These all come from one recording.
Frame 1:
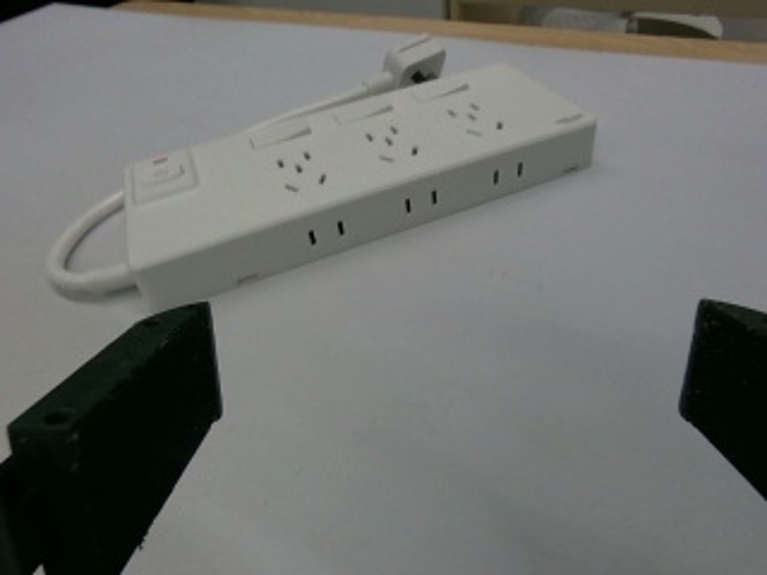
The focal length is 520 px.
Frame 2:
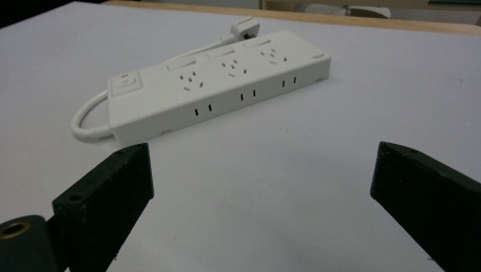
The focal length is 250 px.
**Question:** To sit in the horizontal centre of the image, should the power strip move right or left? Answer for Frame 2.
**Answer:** right

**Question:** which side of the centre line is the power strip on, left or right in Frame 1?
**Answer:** left

